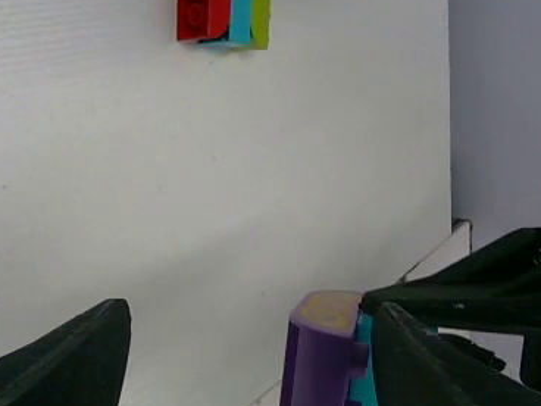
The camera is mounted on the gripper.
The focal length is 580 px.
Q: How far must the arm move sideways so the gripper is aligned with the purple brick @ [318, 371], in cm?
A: 1.9 centimeters to the right
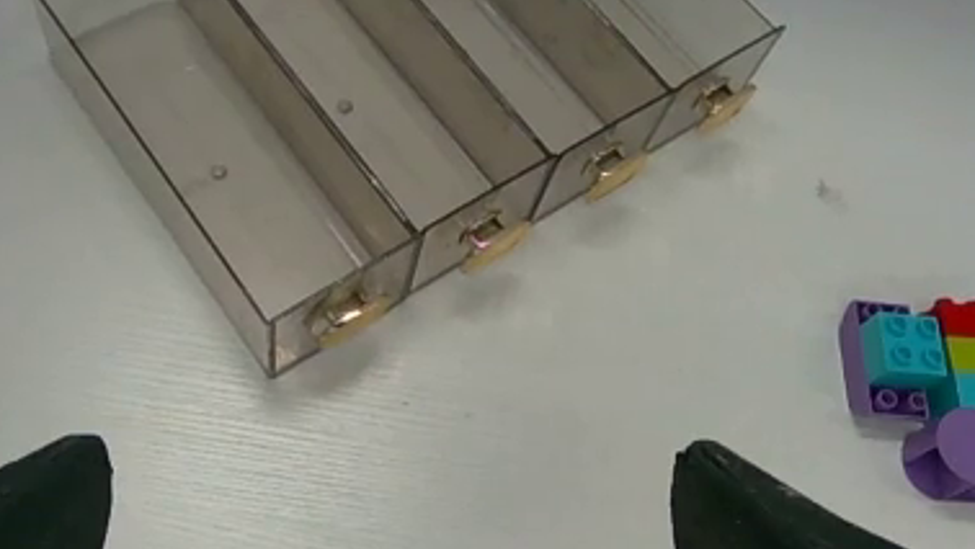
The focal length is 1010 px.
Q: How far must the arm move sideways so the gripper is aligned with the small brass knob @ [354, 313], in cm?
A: 2.5 centimeters to the left
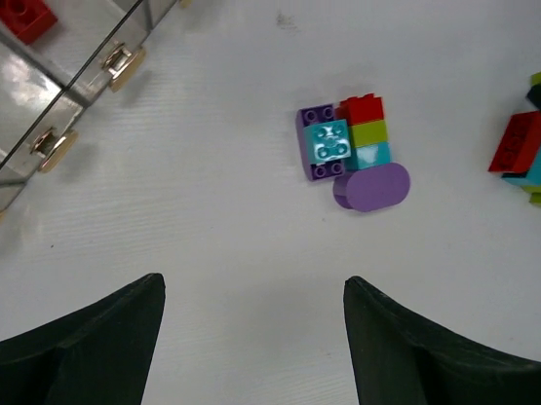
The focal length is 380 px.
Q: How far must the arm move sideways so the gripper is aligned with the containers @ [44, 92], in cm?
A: 16.7 centimeters to the left
